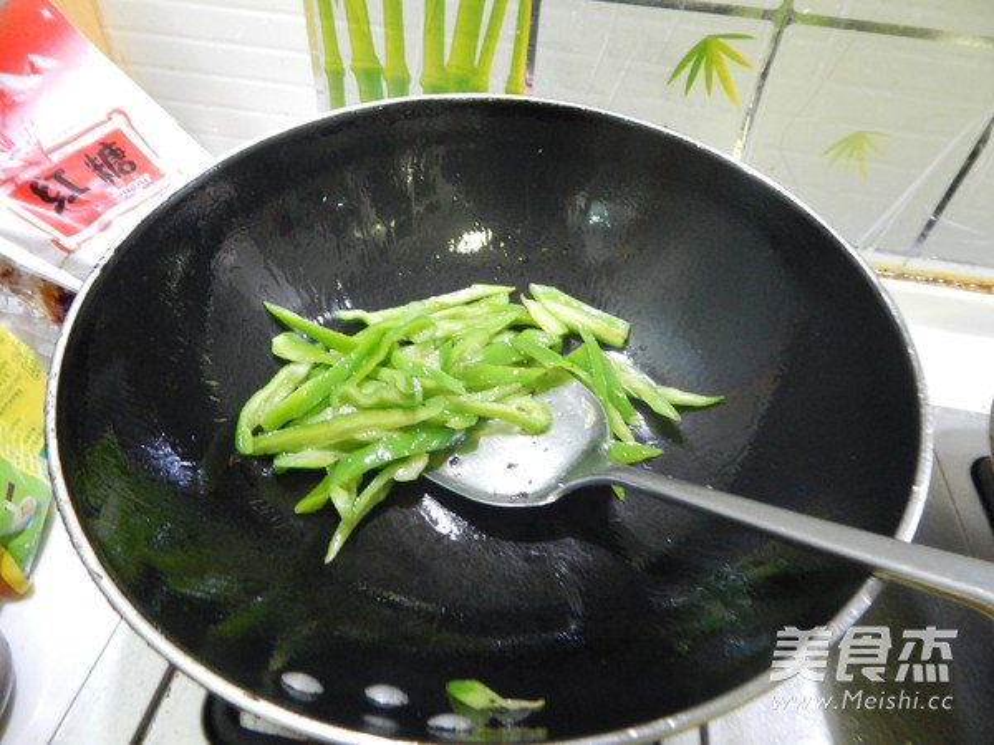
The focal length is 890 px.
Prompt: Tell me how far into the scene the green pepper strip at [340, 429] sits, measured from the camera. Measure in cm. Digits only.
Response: 32.6

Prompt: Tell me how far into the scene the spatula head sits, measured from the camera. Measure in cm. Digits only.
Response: 33.7

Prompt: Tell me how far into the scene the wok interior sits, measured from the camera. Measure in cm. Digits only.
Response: 32.3

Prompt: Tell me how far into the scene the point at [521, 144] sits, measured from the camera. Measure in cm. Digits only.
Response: 37.2

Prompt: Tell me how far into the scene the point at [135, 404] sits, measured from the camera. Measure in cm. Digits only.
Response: 29.8

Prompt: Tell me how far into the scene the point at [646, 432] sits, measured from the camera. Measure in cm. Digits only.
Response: 35.8

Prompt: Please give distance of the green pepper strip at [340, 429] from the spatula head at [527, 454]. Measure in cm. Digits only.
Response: 7.0

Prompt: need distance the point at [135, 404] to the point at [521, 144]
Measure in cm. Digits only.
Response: 18.3

